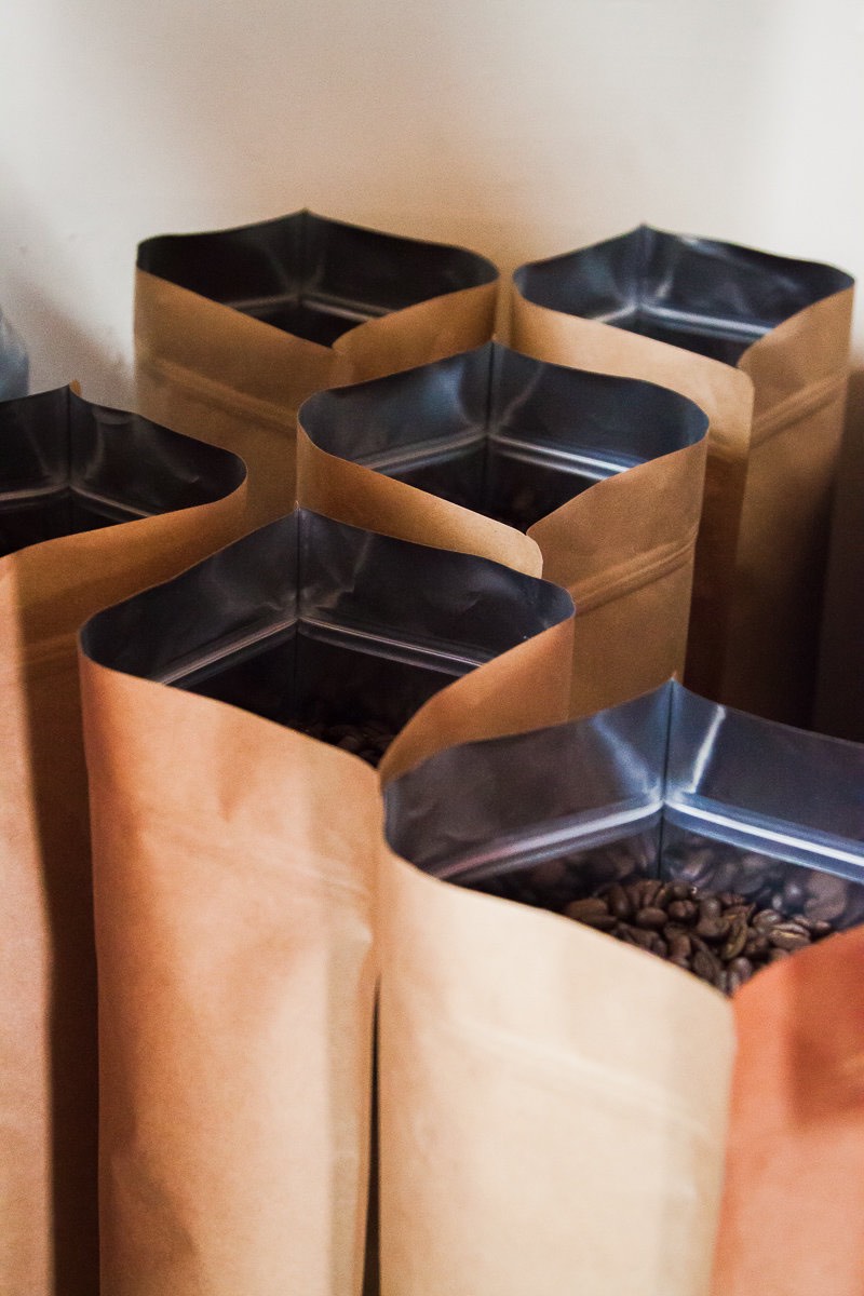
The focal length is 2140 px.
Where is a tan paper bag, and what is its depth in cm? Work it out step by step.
Location: (753, 417)
Edges: (660, 231), (807, 720)
Apparent size = √((807 - 660)² + (720 - 231)²) = 511 px
True size ≈ 18.0 cm
Distance = focal length · true size / apparent size = 2140 · 18.0 / 511 = 75.4 cm
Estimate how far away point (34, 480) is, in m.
0.662
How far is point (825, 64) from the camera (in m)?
0.813
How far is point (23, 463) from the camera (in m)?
0.659
